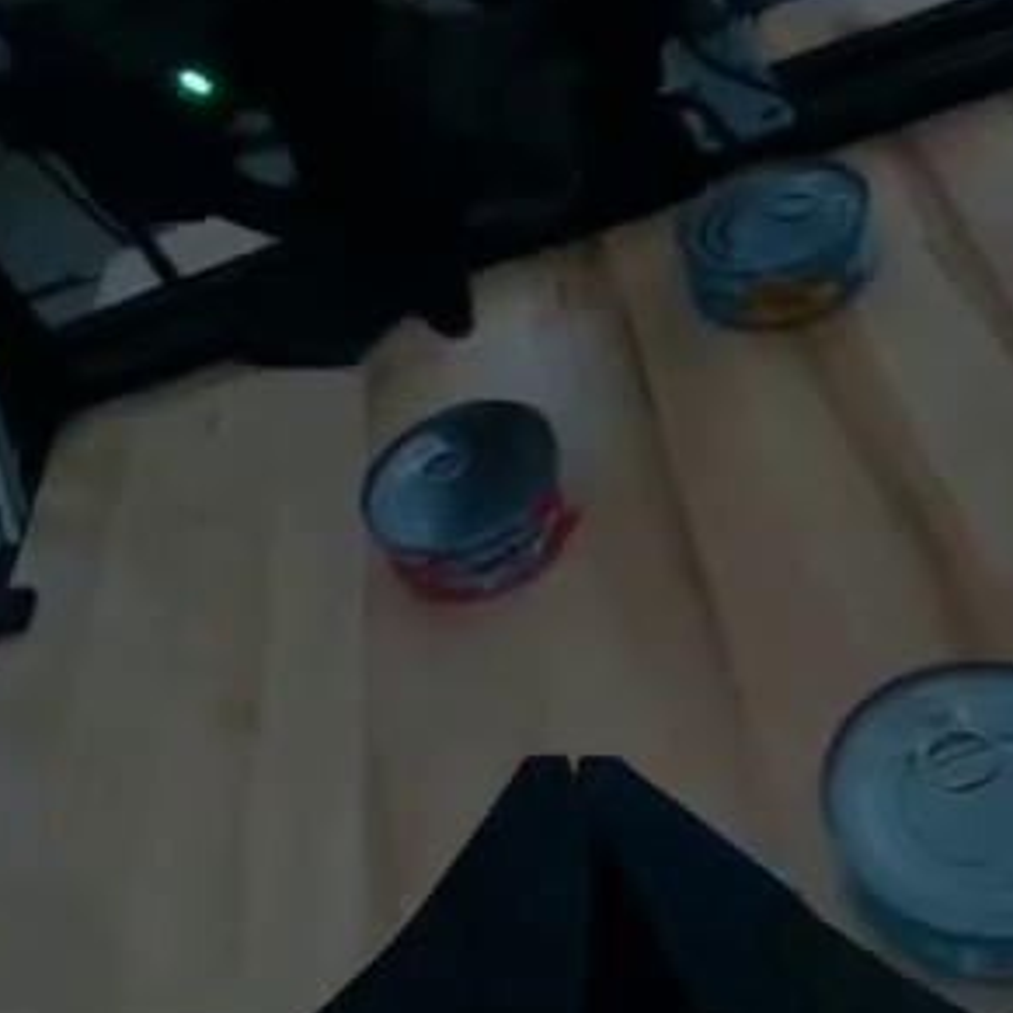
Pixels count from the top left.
Query: Estimate the camera's range to the can @ (993, 771). [centimeters] Tell me briefly.
Result: Roughly 30.7 cm from the viewpoint.
Query: Looking at the blue tin @ (778, 231), how wide is it? [centimeters] Tell me briefly.
Result: Somewhere near 8.0 cm.
Query: how far the blue tin @ (778, 231) from the can @ (993, 771)
[centimeters] Tell me briefly.
Result: ~28.7 cm
